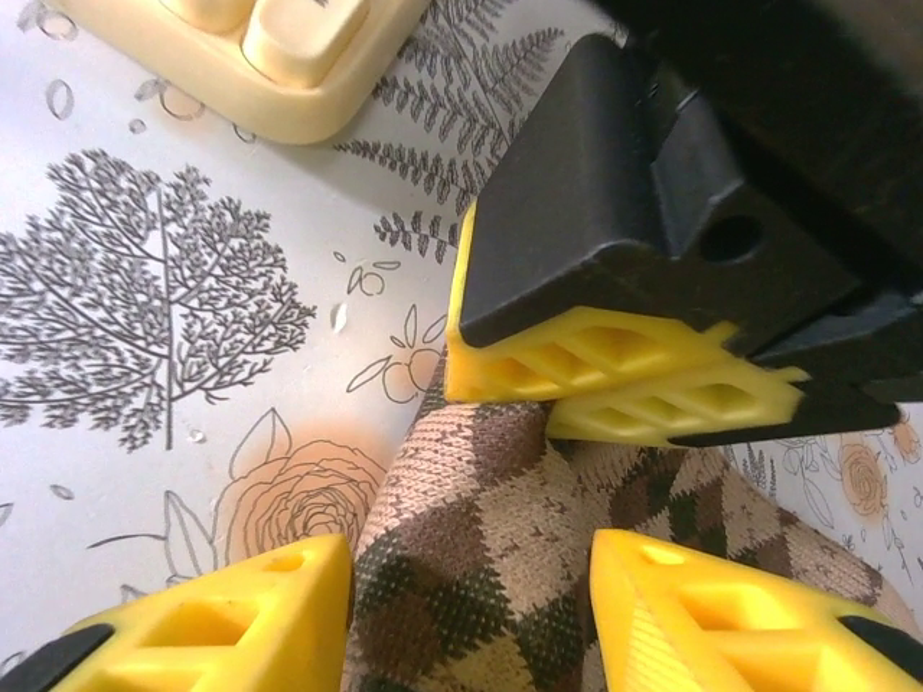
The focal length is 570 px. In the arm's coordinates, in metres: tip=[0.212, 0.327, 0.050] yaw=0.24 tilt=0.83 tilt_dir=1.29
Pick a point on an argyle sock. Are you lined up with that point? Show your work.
Argyle sock: at (506, 578)
Going straight down, the gripper lands at: (447, 555)
Offset right in the image ~ 0.010 m
Offset up in the image ~ -0.005 m
Image right, in the arm's axes = (cos(yaw), sin(yaw)) = (cos(0.24), sin(0.24)) = (0.971, 0.238)
Image up, in the arm's axes = (-sin(yaw), cos(yaw)) = (-0.238, 0.971)
Move = offset right * image right + offset up * image up = 0.010 * (0.971, 0.238) + (-0.005) * (-0.238, 0.971) = (0.011, -0.002) m
Goal = tip + move = (0.212, 0.327) + (0.011, -0.002) = (0.223, 0.325) m
Length of the move = sqrt(0.011**2 + (-0.002)**2) = 0.011 m
Lined up (within 0.02 m)? 0.011 < 0.02, so yes
